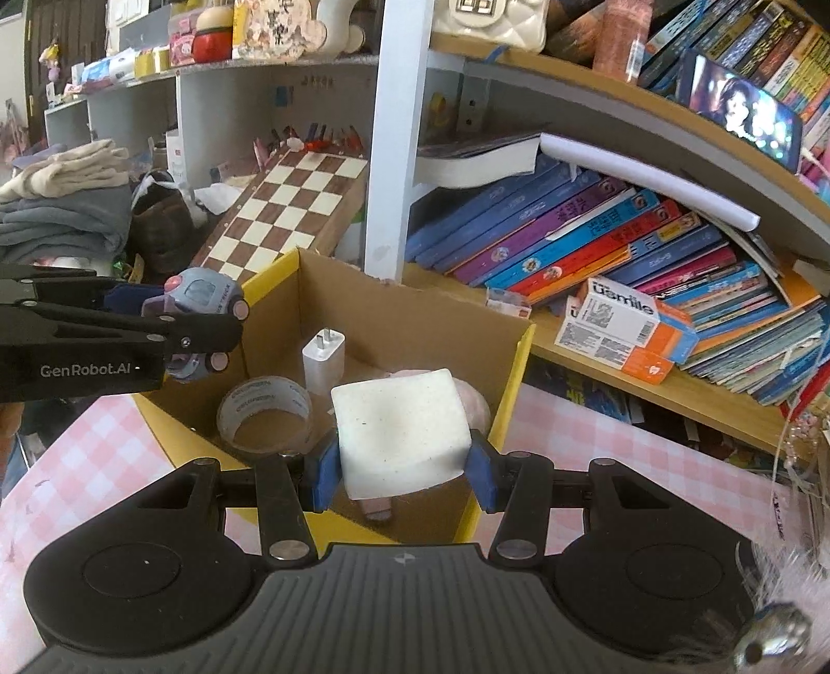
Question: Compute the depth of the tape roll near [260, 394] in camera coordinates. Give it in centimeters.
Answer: 33.7 cm

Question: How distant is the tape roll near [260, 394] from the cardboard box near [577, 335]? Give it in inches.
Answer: 13.2 in

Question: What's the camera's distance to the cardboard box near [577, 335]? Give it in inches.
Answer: 15.8 in

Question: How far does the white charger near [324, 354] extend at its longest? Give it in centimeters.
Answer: 6.6 cm

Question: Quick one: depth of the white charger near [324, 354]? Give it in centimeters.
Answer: 35.4 cm

